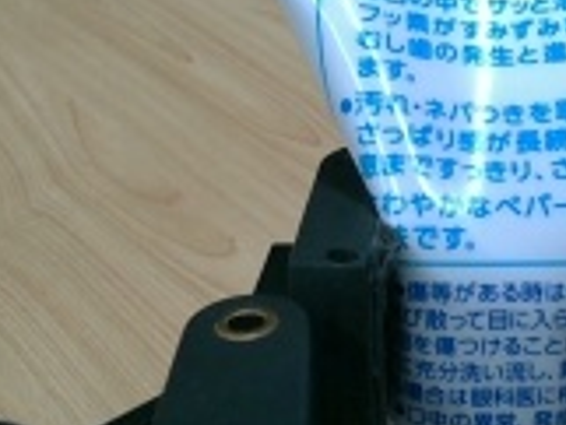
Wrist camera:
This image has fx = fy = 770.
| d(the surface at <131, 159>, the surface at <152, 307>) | 8.4 cm. |
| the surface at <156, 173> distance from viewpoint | 35.6 cm. |
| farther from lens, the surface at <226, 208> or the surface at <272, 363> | The surface at <226, 208>. |
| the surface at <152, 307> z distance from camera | 30.9 cm. |
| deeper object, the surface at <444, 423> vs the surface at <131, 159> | The surface at <131, 159>. |
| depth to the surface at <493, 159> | 8.1 cm. |
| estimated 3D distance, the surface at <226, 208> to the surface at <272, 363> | 26.5 cm. |
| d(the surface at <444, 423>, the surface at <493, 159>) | 3.0 cm. |
